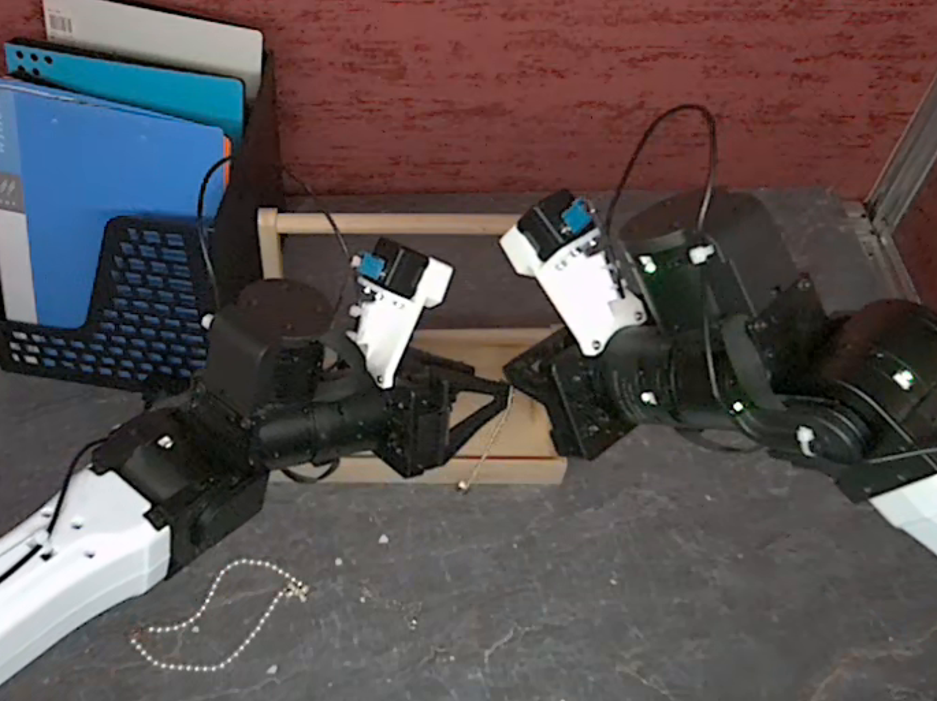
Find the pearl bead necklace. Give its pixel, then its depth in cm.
(294, 589), 91.5 cm
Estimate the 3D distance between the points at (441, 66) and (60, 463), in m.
0.591
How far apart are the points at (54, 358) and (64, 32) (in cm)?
33.9
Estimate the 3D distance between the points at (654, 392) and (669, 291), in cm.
7.6
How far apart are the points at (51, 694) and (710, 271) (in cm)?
68.0
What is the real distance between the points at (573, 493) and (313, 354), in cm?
49.7
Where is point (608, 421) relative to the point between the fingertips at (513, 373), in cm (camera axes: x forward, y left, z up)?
-9.1, -4.2, -2.1
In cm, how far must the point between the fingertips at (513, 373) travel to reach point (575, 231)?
14.1
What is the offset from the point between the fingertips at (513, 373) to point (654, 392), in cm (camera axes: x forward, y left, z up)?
-13.5, -5.6, 0.0
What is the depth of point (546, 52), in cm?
109.1
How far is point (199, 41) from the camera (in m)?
0.986
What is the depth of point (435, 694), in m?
0.861
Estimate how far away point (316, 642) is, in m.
0.888
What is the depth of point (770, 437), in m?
0.467
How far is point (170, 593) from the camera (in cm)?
91.6
